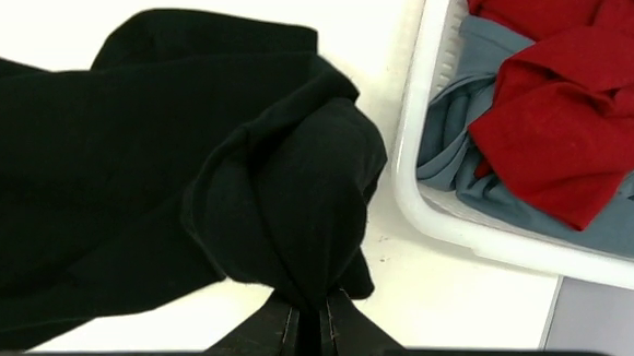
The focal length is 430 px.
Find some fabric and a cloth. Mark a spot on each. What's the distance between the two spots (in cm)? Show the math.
Fabric: pixel (574, 119), depth ≈ 26.3 cm
Cloth: pixel (147, 176), depth ≈ 28.2 cm
Offset in the image plane ≈ 27.2 cm
Depth offset = 28.2 - 26.3 = 1.9 cm
Distance = √(offset in the image plane² + depth offset²) = √(27.2² + 1.9²) = 27.3 cm
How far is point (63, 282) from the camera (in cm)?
27.4
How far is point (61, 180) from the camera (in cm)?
26.9
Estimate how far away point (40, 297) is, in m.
0.270
